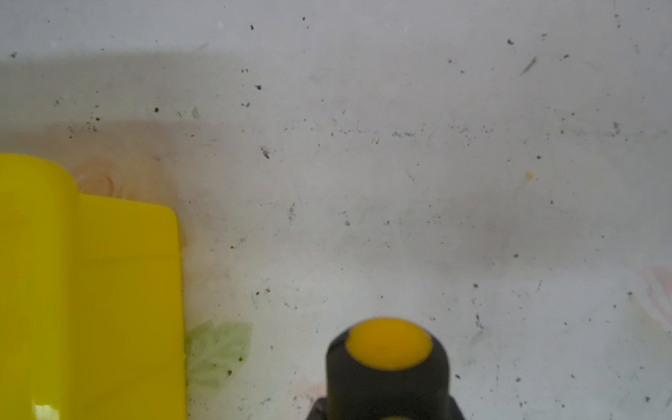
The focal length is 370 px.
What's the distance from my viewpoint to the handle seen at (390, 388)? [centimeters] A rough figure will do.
Its depth is about 7 cm.
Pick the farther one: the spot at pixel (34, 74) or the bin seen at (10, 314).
It's the spot at pixel (34, 74).
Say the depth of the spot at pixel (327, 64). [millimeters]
178 mm or so.
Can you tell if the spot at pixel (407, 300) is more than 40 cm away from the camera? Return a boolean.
false
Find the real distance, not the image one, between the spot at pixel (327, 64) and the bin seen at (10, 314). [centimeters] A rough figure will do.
It's about 14 cm.
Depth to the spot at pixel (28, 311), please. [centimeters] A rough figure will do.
Looks like 12 cm.
